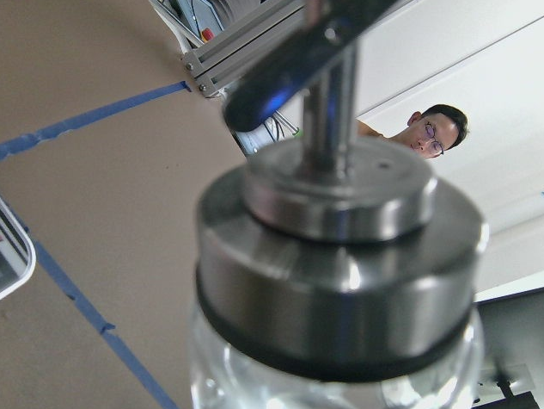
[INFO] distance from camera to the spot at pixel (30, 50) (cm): 32
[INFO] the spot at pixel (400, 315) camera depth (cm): 19
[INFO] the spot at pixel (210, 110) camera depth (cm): 58
